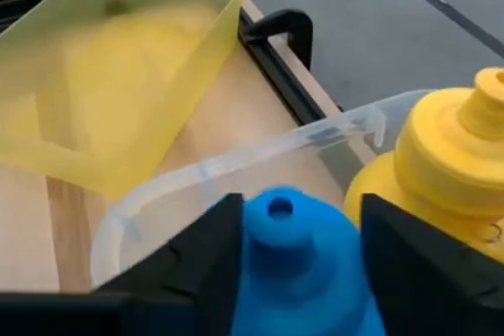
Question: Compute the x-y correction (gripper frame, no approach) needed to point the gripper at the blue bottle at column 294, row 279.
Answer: 0.1 inches left and 0.3 inches down

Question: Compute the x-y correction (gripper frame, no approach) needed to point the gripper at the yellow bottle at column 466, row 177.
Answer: 2.0 inches right and 0.0 inches up

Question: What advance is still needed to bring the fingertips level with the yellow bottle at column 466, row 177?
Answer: 0.8 inches

